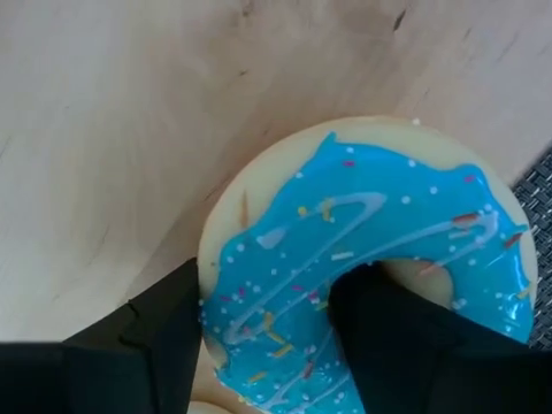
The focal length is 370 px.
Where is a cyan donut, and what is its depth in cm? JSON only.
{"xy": [263, 289], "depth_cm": 8.0}
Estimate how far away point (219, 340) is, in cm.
8.5
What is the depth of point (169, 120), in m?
0.10
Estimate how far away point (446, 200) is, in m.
0.07
